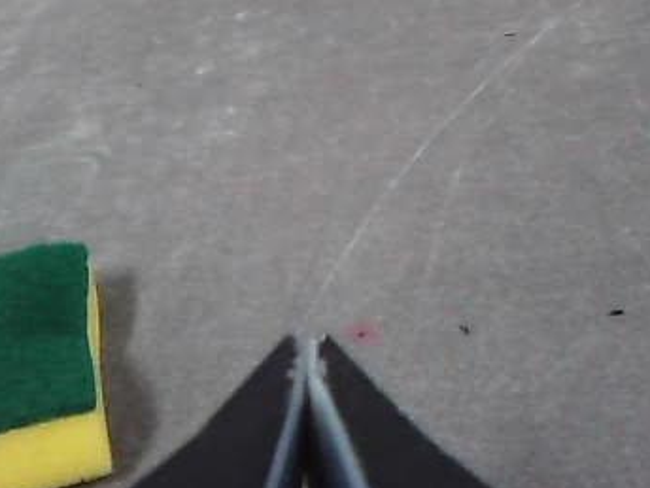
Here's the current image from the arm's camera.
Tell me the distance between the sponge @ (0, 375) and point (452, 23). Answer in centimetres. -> The sponge @ (0, 375) and point (452, 23) are 35.4 cm apart.
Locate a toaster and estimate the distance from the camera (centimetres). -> I can't answer that: there isn't a toaster in the photo.
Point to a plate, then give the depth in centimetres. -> There isn't a plate in this view.
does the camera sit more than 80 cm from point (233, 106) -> no
